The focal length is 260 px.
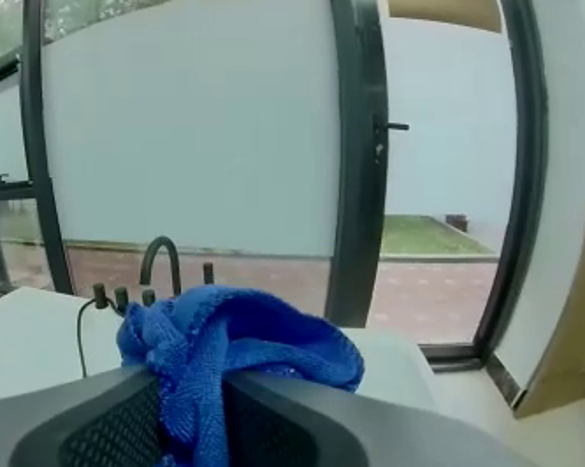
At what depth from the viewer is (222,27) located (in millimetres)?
878

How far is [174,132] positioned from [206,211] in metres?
0.364

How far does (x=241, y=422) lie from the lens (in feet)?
0.275

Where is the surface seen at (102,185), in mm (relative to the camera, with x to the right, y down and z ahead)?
(-880, -244, 1020)

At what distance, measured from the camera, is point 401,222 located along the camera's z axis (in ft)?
3.654

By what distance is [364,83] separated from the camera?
0.932 meters

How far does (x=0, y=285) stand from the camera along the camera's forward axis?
115.0 centimetres

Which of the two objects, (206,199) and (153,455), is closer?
(153,455)

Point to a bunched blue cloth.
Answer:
(239, 336)

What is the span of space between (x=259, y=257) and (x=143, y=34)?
111.8 centimetres

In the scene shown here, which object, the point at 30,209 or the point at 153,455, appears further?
the point at 30,209

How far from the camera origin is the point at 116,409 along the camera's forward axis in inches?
2.18

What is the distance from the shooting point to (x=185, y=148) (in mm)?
996

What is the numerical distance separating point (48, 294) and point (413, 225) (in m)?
1.485

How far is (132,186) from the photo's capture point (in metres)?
1.030

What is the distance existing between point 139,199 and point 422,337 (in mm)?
1565

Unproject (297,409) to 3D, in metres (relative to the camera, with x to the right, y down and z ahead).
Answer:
(0.004, 0.053, 0.073)

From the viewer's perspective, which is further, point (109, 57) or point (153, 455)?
point (109, 57)
